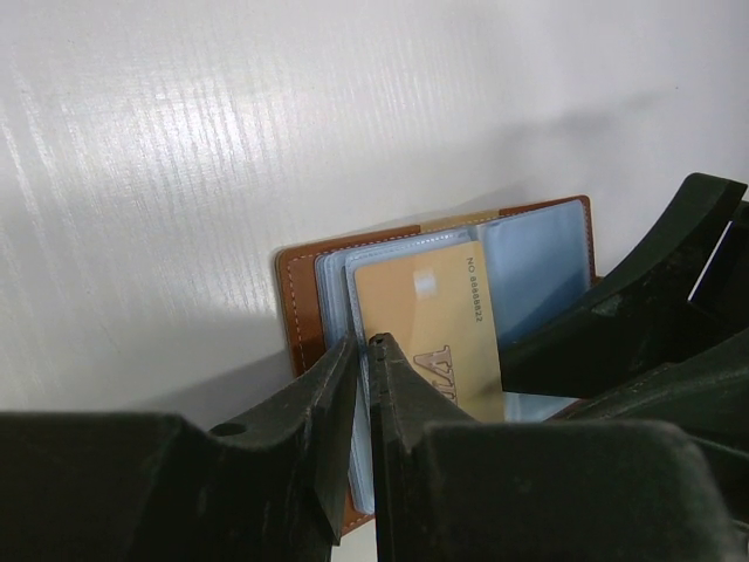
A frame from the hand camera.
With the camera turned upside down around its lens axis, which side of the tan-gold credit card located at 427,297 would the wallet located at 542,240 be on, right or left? left
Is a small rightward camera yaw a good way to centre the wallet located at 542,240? yes
